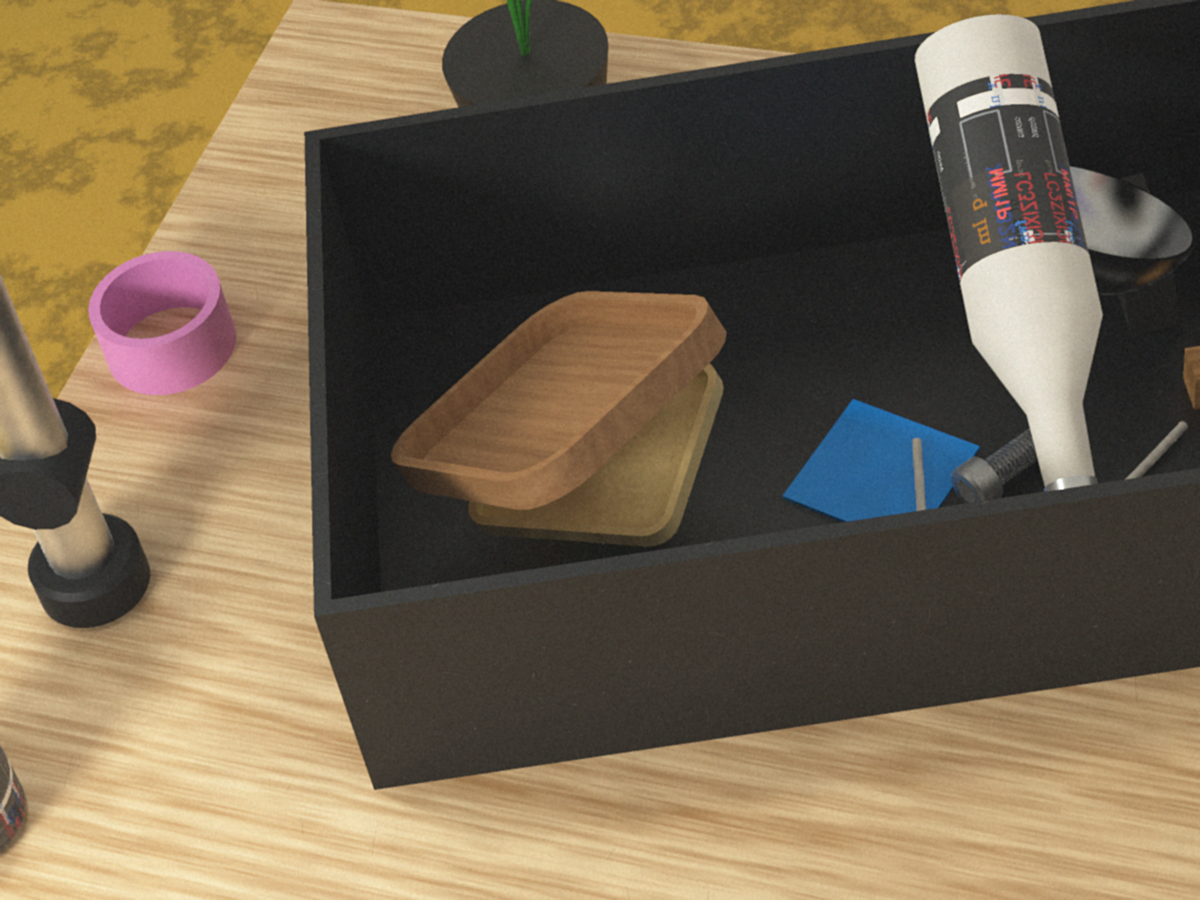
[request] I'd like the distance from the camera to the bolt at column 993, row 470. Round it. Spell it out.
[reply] one hundred fifty-eight centimetres
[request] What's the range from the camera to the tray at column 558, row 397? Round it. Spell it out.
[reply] one hundred fifty-five centimetres
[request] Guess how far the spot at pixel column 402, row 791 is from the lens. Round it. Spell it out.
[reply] one hundred fifty-two centimetres
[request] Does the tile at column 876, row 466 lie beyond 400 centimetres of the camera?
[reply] no
